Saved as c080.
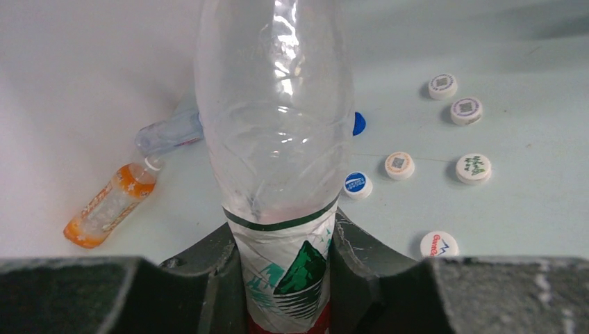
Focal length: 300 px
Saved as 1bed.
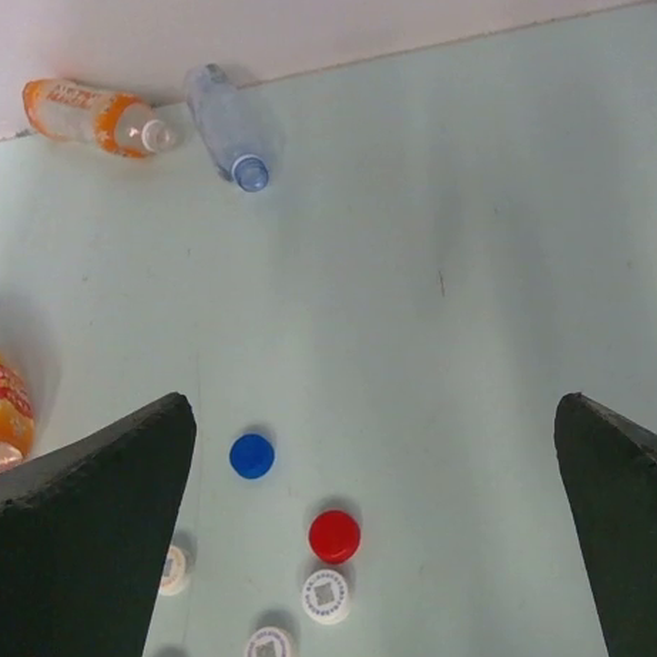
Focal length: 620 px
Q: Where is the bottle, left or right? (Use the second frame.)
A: left
